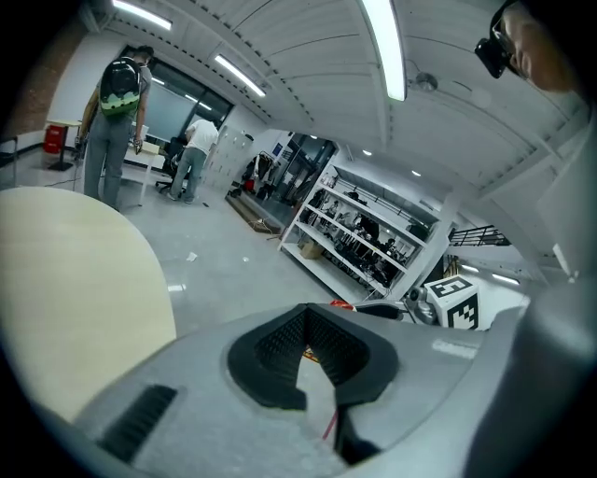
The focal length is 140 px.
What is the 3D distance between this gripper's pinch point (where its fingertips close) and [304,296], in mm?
1843

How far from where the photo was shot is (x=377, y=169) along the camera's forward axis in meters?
6.326

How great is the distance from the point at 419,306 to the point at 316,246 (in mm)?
2262

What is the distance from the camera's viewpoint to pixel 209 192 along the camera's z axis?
3305mm

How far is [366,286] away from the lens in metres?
2.346

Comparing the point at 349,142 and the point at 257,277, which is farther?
the point at 349,142

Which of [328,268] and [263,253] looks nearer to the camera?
[263,253]

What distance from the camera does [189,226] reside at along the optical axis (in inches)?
65.42

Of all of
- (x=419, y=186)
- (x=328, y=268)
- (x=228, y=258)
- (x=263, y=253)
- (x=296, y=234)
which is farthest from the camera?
(x=419, y=186)

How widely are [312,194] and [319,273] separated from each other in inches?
52.43

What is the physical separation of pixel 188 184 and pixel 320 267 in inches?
110.57

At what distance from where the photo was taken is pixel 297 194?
234.2 centimetres

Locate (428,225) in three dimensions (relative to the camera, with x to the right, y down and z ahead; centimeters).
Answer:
(195.5, -15.2, 175.2)

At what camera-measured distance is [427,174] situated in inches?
73.47

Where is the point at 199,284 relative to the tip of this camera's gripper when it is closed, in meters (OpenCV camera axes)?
(-0.936, 0.387, 0.946)

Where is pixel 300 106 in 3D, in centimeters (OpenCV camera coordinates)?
(-4.2, -275.0, 238.7)

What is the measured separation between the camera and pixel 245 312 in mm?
1107

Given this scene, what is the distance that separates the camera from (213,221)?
2.174 meters

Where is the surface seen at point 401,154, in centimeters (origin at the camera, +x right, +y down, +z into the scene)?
(178.4, -146.1, 202.5)

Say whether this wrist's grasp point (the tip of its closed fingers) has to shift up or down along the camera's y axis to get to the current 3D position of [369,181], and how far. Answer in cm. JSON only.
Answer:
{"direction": "up", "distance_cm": 85.3}

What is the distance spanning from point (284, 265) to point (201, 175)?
3512mm

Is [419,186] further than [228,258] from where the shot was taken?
Yes

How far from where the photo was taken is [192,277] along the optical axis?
1064 millimetres

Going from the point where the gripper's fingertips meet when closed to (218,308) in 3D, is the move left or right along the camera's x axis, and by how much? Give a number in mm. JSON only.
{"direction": "left", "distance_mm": 700}

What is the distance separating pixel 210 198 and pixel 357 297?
380.3 centimetres

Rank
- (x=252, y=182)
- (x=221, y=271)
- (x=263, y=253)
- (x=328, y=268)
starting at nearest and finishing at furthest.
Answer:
(x=221, y=271), (x=263, y=253), (x=328, y=268), (x=252, y=182)

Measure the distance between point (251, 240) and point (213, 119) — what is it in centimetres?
379.8
